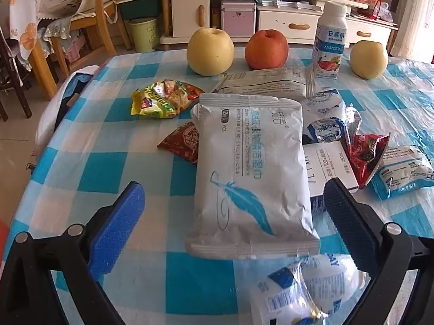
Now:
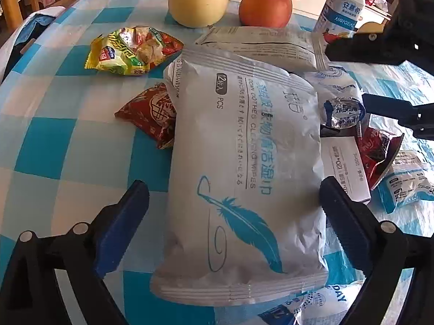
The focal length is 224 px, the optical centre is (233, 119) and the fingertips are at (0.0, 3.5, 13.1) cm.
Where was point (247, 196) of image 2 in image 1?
[243, 180]
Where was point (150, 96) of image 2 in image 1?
[182, 130]
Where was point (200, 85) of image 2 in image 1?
[211, 119]
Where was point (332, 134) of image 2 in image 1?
[317, 142]
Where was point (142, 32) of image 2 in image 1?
[170, 84]
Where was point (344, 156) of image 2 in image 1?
[330, 156]
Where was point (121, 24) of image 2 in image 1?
[151, 78]
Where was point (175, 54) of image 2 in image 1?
[197, 99]
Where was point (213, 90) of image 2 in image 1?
[219, 121]
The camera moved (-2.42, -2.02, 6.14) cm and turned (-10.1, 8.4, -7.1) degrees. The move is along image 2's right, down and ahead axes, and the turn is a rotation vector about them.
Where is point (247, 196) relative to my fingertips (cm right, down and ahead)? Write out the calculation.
Match in image 1: (243, 180)
Lens distortion: small
With the camera's turn undone = (243, 180) rotated by (10.1, -8.4, 7.1) degrees = (205, 138)
Parallax in y = 138 - 196 = -58 px
Pixels from centre = 138 - 119 = 19 px
Depth = (focal length * move down - pixels from centre * move ahead) / parallax = (224 * (-2.02) - 19 * 6.14) / (-58) = (-452.48 - 116.66) / (-58) = -569.14 / (-58) = 9.8 cm
Right of the camera = (x - centre x) * depth / focal length = (247 - 233) * 9.8 / 224 = 0.6 cm
Down from the camera = (y - centre y) * depth / focal length = (196 - 119) * 9.8 / 224 = 3.4 cm
Offset = (right, down, depth) - fingertips = (0.6, 3.4, 9.8) - (0.0, 3.5, 13.1) = (0.6, -0.1, -3.3) cm
Between the fingers? maybe
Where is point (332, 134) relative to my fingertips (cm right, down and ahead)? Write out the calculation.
Match in image 1: (317, 142)
Lens distortion: small
With the camera's turn undone = (317, 142) rotated by (10.1, -8.4, 7.1) degrees = (280, 110)
Parallax in x = 280 - 332 = -52 px
Pixels from centre = 280 - 233 = 47 px
Depth = (focal length * move right - pixels from centre * move ahead) / parallax = (224 * (-2.42) - 47 * 6.14) / (-52) = (-542.08 - 288.58) / (-52) = -830.66 / (-52) = 16.0 cm
Right of the camera ~ 7.6 cm
Down from the camera ~ 1.1 cm
Offset = (right, down, depth) - fingertips = (7.6, 1.1, 16.0) - (0.0, 3.5, 13.1) = (7.6, -2.4, 2.9) cm
Between the fingers? no
